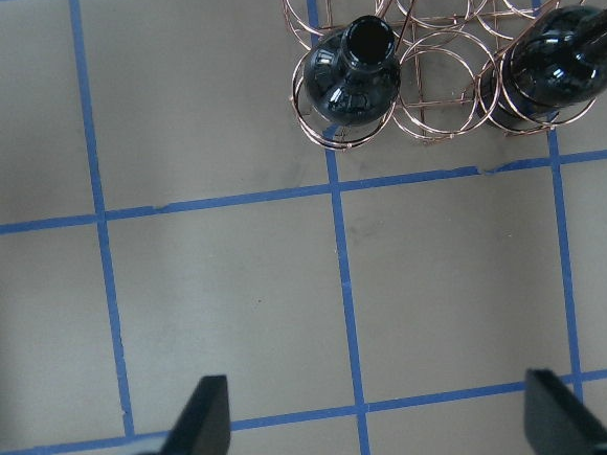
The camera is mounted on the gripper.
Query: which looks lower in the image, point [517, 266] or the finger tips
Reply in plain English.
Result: The finger tips are lower in the image.
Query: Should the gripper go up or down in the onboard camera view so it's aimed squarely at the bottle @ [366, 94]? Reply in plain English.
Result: Go up to aim at the bottle @ [366, 94].
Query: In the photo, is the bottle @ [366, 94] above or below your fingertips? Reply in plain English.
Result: The bottle @ [366, 94] appears above the fingertips in the photo.
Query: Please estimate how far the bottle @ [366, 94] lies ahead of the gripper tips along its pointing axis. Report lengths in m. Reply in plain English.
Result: 0.183 m or so.
